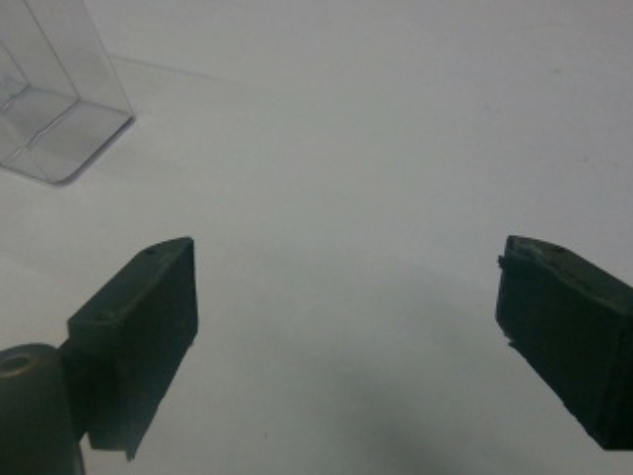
Operator: Report the point-to-point distance between the point at (127, 175) and the point at (592, 56). Give it in centimetres. Number only.
Robot: 26.0
Operator: Of the two, the point at (353, 305) and the point at (533, 426), which one is farther back?
Robot: point at (353, 305)
Operator: distance the point at (353, 305) and the point at (115, 62)
Give it in centimetres. Number only.
Robot: 22.7
Operator: Is the point at (127, 175) more remote from the camera than the point at (238, 444)? True or false?
Robot: True
Operator: What's the z-distance of the point at (222, 282) from the camera? Give it in centimetres. Number only.
Robot: 16.7
Operator: Tell me the distance from the viewpoint to the point at (115, 62). Give it in centimetres. Number only.
Robot: 27.1
Operator: I want to know how far the point at (592, 56) is from the camera. Give it in centimetres. Number only.
Robot: 24.3
